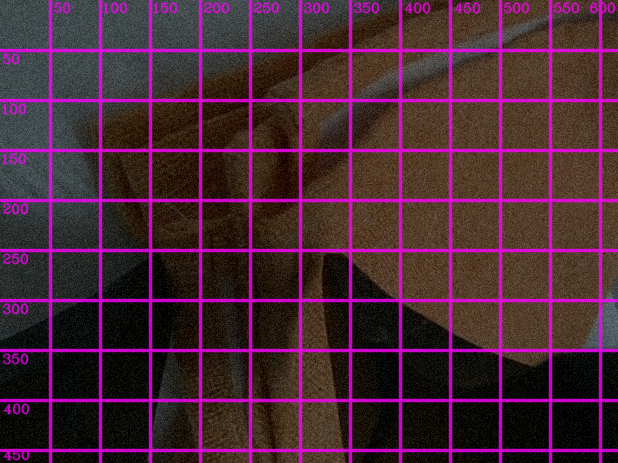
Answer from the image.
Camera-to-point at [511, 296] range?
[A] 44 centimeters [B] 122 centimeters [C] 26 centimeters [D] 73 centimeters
C
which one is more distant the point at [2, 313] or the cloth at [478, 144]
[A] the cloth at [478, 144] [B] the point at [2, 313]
A
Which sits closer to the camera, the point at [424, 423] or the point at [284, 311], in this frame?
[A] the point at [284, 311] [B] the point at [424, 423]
B
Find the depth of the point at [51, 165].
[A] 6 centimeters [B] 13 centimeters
B
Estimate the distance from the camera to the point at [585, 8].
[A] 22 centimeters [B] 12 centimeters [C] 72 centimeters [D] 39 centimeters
A
